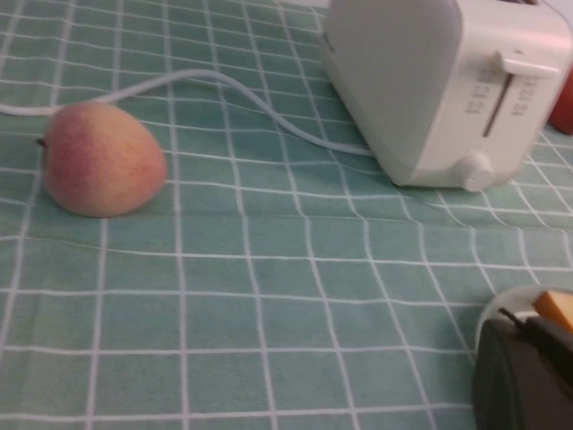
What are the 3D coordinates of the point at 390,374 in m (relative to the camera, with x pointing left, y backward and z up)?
(-0.066, -0.340, -0.101)

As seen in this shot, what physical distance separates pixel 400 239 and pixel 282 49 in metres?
0.287

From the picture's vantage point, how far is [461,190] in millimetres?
517

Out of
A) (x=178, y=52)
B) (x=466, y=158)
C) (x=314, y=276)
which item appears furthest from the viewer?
(x=178, y=52)

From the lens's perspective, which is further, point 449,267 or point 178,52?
point 178,52

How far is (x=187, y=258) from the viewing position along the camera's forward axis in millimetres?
357

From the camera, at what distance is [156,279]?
33.8cm

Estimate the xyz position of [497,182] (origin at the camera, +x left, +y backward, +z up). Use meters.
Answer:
(-0.193, -0.489, 0.030)

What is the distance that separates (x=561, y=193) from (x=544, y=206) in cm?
4.5

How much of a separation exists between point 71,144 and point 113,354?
0.418 ft

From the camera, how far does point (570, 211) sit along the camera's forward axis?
1.804 feet

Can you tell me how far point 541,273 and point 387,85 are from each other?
0.690ft

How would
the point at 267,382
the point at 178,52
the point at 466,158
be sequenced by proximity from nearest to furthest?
the point at 267,382 < the point at 466,158 < the point at 178,52

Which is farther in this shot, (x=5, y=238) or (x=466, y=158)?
(x=466, y=158)

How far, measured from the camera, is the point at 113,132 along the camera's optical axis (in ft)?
1.127

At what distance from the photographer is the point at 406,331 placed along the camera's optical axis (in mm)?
370

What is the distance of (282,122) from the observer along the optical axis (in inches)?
19.85

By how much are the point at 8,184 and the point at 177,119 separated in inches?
6.02

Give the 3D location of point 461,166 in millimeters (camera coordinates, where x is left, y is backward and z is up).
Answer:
(-150, -459, 41)

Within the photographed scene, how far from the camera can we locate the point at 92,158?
0.338 metres

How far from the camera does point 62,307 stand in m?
0.305

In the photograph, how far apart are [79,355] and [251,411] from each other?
96mm

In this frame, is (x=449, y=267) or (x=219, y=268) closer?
(x=219, y=268)
